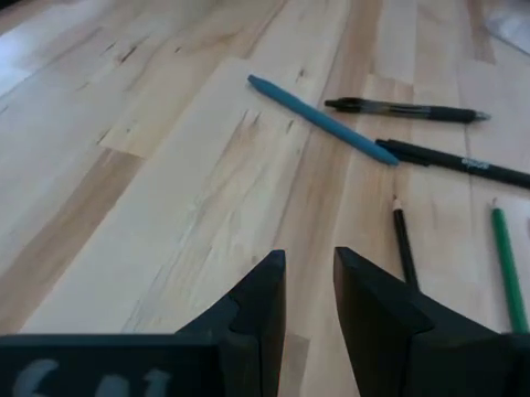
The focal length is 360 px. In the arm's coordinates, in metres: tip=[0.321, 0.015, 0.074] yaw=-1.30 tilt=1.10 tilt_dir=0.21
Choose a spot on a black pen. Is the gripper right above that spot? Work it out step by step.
Black pen: pixel (417, 154)
Going straight down, the gripper lands at: (275, 358)
Offset right in the picture ≈ 0.103 m
Offset up in the picture ≈ 0.145 m
Picture right, in the arm's axes = (cos(yaw), sin(yaw)) = (cos(-1.30), sin(-1.30)) = (0.267, -0.964)
Picture up, in the arm's axes = (-sin(yaw), cos(yaw)) = (0.964, 0.267)
Move = offset right × picture right + offset up × picture up = 0.103 × (0.267, -0.964) + 0.145 × (0.964, 0.267) = (0.167, -0.061) m
New position = tip + move = (0.321, 0.015) + (0.167, -0.061) = (0.488, -0.046) m
Distance to move = √(0.167² + (-0.061)²) = 0.178 m
Lined up (within 0.02 m)? 0.178 ≥ 0.02, so no
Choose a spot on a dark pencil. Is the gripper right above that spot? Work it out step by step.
Dark pencil: pixel (400, 224)
Going straight down, the gripper lands at: (275, 358)
Offset right in the picture ≈ 0.076 m
Offset up in the picture ≈ 0.081 m
Picture right, in the arm's axes = (cos(yaw), sin(yaw)) = (cos(-1.30), sin(-1.30)) = (0.267, -0.964)
Picture up, in the arm's axes = (-sin(yaw), cos(yaw)) = (0.964, 0.267)
Move = offset right × picture right + offset up × picture up = 0.076 × (0.267, -0.964) + 0.081 × (0.964, 0.267) = (0.098, -0.052) m
New position = tip + move = (0.321, 0.015) + (0.098, -0.052) = (0.419, -0.037) m
Distance to move = √(0.098² + (-0.052)²) = 0.111 m
Lined up (within 0.02 m)? 0.111 ≥ 0.02, so no
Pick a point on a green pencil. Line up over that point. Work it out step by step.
Green pencil: pixel (516, 304)
Going straight down, the gripper lands at: (275, 358)
Offset right in the picture ≈ 0.132 m
Offset up in the picture ≈ 0.031 m
Picture right, in the arm's axes = (cos(yaw), sin(yaw)) = (cos(-1.30), sin(-1.30)) = (0.267, -0.964)
Picture up, in the arm's axes = (-sin(yaw), cos(yaw)) = (0.964, 0.267)
Move = offset right × picture right + offset up × picture up = 0.132 × (0.267, -0.964) + 0.031 × (0.964, 0.267) = (0.065, -0.119) m
New position = tip + move = (0.321, 0.015) + (0.065, -0.119) = (0.386, -0.104) m
Distance to move = √(0.065² + (-0.119)²) = 0.136 m
Lined up already (within 0.02 m)? 0.136 ≥ 0.02, so no
